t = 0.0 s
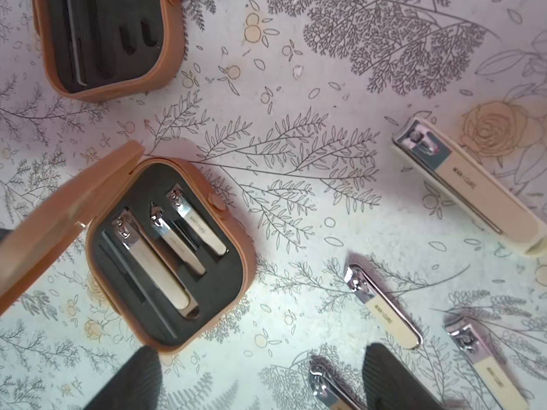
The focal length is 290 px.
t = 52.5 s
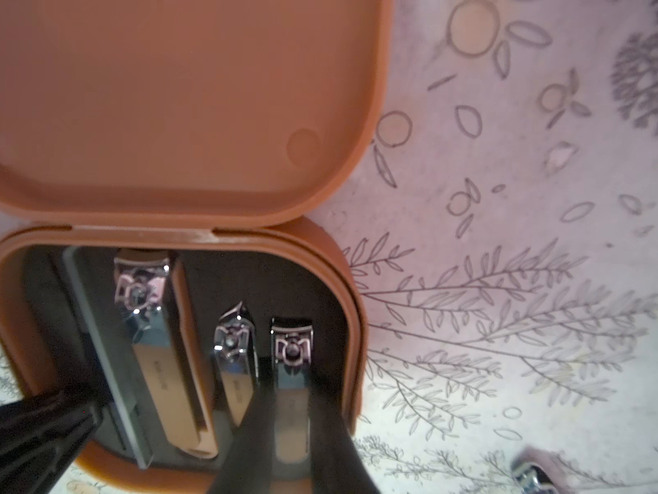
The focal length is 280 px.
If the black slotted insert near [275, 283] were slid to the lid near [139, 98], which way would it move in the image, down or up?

up

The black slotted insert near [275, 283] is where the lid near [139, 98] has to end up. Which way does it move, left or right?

right

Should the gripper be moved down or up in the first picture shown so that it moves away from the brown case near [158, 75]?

down

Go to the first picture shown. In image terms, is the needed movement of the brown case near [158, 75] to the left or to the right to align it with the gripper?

right

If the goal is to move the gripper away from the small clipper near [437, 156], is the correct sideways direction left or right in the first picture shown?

left

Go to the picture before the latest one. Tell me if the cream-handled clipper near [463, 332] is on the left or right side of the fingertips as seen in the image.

right

